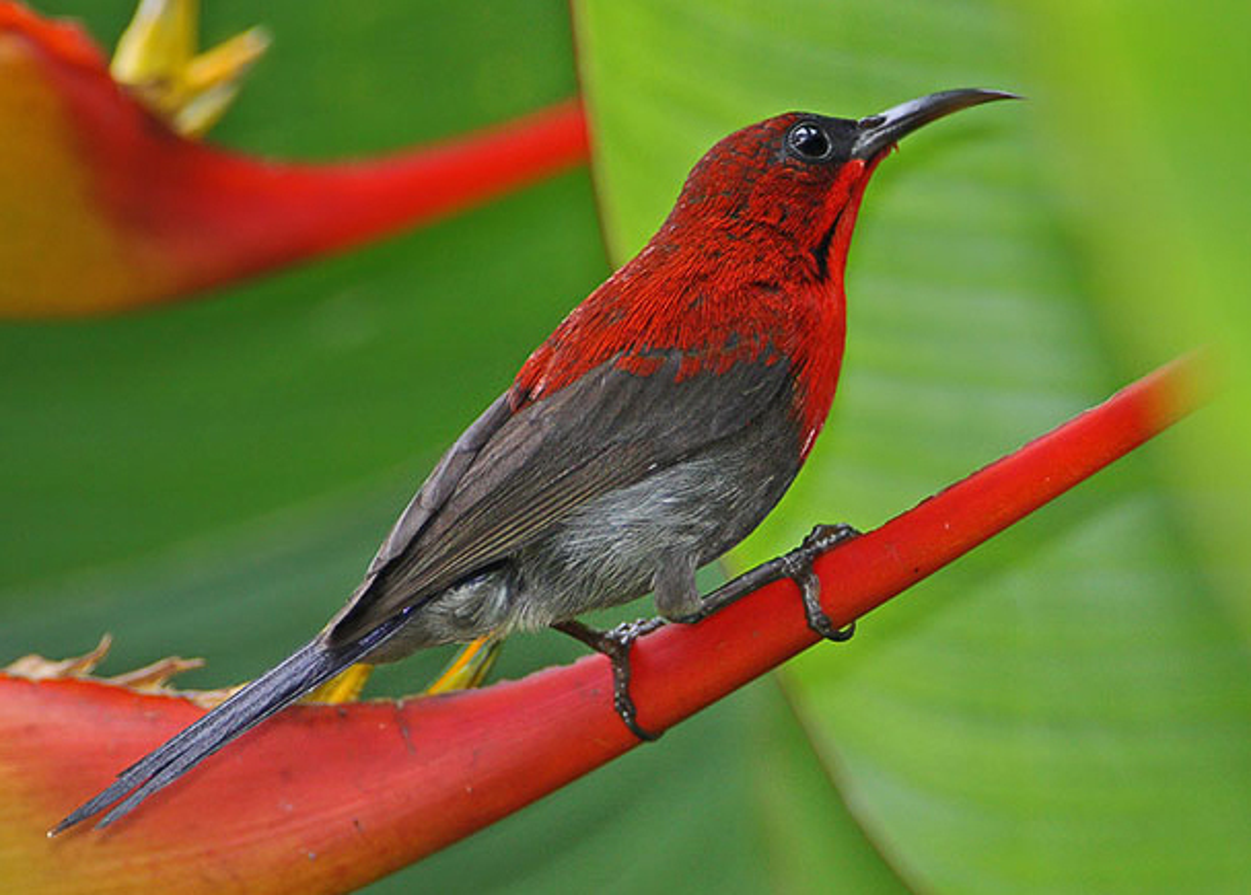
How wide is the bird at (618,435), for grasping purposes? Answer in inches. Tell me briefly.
1.5 in wide.
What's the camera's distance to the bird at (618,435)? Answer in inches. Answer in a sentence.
The bird at (618,435) sits about 9.3 in away.
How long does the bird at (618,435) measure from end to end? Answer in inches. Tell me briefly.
close to 4.3 in
